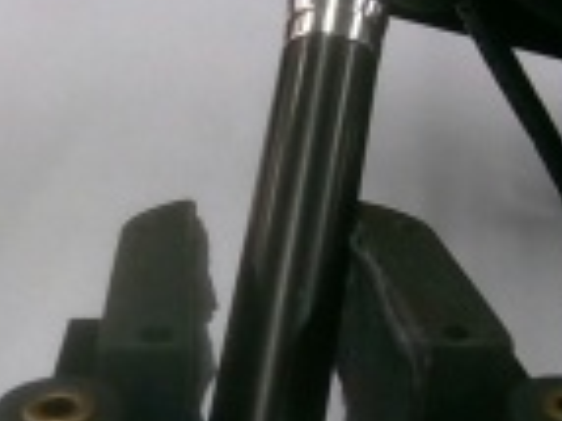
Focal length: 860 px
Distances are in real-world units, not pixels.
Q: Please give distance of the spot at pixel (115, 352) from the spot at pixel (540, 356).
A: It comes to 25.5 cm.
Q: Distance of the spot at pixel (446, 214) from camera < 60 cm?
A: Yes
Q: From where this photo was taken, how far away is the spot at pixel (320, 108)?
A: 9.8 cm from the camera.
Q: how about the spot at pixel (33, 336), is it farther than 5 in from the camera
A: Yes
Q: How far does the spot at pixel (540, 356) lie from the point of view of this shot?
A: Maybe 30.4 cm.
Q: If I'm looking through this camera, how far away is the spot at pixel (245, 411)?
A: That's 8.8 cm.
